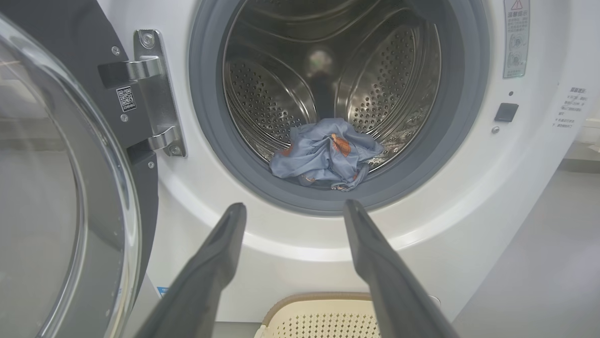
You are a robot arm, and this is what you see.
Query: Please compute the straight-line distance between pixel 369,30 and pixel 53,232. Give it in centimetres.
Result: approximately 63.3 cm
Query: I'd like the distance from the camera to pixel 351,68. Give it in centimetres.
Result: approximately 60.5 cm
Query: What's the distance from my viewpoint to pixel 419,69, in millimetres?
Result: approximately 586 mm
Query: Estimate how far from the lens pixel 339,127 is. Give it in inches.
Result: approximately 14.8 in
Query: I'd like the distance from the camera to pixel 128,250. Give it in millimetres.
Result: approximately 157 mm
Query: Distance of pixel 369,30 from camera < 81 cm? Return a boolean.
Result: true
